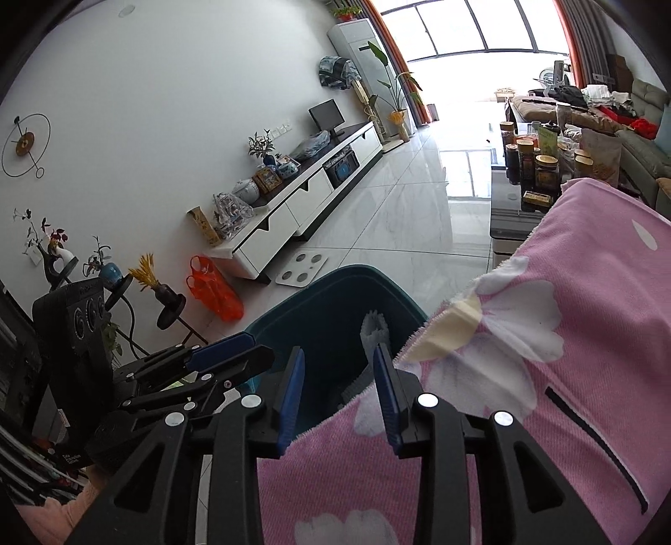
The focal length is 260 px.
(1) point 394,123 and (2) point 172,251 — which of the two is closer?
(2) point 172,251

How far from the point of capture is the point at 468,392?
4.45 inches

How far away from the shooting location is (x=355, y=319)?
0.327m

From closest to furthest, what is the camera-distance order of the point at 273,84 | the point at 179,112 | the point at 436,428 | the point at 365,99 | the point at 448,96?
the point at 436,428 < the point at 179,112 < the point at 273,84 < the point at 365,99 < the point at 448,96

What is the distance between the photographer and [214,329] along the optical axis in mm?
1533

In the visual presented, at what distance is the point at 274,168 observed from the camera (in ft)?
5.494

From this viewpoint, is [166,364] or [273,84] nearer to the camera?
[166,364]

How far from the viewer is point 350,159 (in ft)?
6.530

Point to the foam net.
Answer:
[373, 331]

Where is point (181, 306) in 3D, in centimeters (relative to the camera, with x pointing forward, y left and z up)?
(121.3, 84.8, -8.8)

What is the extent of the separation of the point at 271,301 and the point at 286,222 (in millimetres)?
524

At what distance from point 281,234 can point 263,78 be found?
1.451 meters

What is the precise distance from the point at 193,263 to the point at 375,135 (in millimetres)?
2115

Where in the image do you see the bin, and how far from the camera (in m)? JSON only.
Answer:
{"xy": [327, 310], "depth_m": 0.331}

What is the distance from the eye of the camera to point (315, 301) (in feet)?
1.072

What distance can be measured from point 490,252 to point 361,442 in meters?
1.238

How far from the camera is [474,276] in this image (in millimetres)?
1039

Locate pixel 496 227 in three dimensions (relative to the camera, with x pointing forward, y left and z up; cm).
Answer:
(62.2, -45.3, 17.8)

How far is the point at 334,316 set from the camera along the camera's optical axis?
333mm
